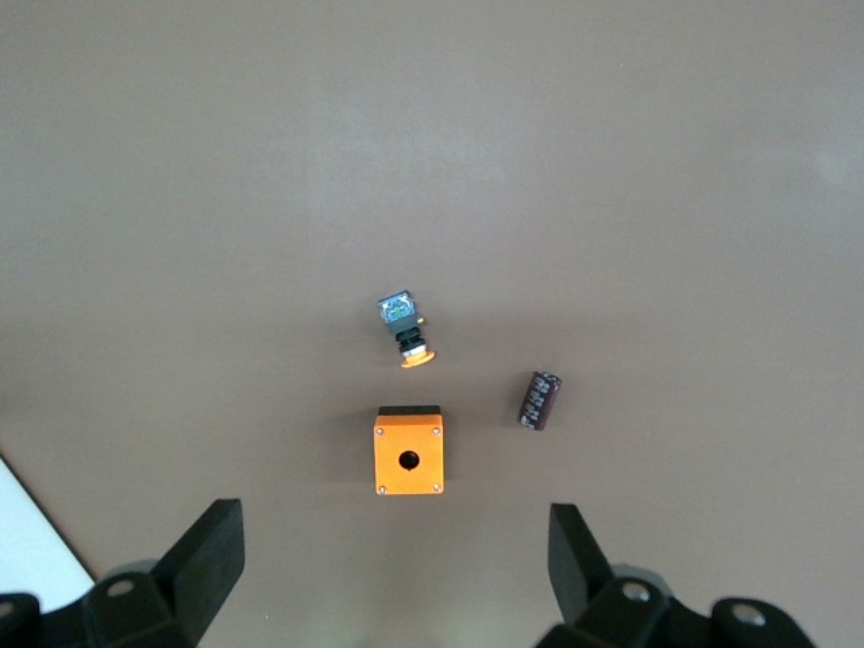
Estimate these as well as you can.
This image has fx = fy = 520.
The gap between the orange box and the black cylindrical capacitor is 9.0 cm.
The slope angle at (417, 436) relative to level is 5 degrees.
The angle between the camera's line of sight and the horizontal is 79 degrees.
